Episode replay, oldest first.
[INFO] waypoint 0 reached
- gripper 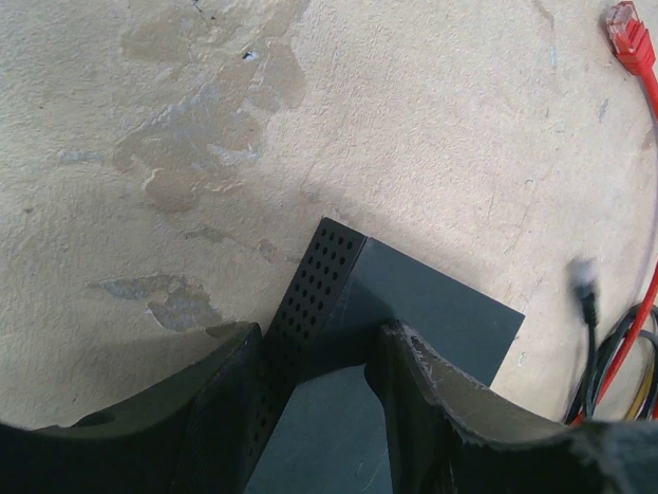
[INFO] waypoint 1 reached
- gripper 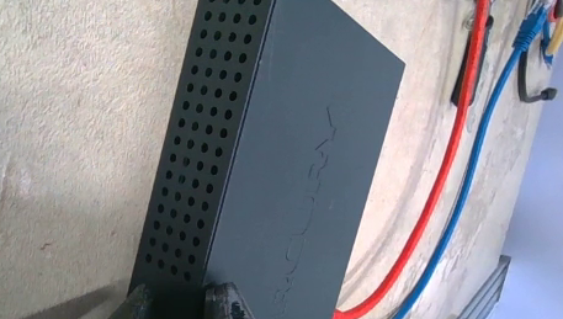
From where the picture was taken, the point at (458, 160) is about 444 mm away.
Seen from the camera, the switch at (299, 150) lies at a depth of 160 mm.
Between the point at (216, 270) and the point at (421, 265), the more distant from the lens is the point at (421, 265).
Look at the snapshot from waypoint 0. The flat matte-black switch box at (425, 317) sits 157 mm from the camera.
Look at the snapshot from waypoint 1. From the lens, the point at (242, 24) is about 140 mm away.
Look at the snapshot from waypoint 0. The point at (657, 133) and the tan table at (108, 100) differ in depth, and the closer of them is the tan table at (108, 100).
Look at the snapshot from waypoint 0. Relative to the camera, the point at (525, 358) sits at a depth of 249 mm.
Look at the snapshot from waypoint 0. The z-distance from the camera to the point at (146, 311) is 130 mm.
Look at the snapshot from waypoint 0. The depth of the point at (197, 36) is 116 mm.
